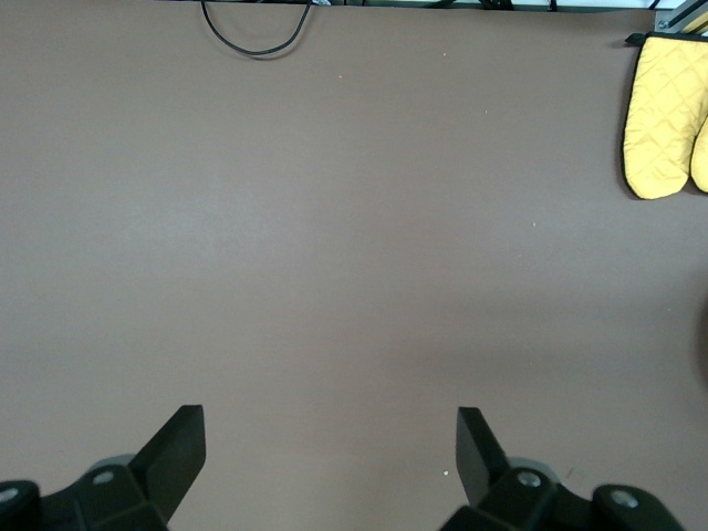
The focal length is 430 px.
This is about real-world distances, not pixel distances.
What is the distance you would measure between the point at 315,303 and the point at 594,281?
416mm

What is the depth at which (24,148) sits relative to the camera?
62.1 centimetres

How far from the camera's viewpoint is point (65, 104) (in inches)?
24.39

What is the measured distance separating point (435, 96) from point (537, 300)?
1.100 feet

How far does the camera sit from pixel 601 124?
24.69 inches

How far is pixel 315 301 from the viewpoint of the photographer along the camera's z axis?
0.631 metres

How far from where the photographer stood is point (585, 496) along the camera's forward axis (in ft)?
2.105

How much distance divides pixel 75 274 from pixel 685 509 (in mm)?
980

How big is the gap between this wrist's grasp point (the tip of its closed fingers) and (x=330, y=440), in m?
0.513

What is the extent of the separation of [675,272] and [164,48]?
0.824 metres

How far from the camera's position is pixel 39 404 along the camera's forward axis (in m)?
0.634

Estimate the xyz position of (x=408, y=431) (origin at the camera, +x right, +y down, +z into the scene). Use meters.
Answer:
(0.077, 0.242, 0.639)

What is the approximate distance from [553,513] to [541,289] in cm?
58.5

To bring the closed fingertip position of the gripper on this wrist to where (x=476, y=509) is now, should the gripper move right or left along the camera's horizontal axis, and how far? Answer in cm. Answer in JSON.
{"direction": "right", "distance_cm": 3.5}

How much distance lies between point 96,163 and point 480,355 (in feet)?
2.075

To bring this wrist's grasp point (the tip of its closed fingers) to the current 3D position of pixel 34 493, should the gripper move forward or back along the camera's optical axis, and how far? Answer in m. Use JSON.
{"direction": "back", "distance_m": 0.060}

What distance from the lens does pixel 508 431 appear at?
25.23 inches

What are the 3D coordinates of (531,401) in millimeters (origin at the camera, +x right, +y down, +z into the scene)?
(261, 196, 640)

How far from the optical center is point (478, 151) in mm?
627

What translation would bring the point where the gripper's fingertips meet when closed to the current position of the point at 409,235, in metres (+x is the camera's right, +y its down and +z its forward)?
(0.087, -0.114, 0.465)

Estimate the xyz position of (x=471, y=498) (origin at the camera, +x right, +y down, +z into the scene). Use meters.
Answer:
(0.035, 0.069, 0.129)

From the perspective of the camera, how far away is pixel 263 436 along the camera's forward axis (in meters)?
0.638
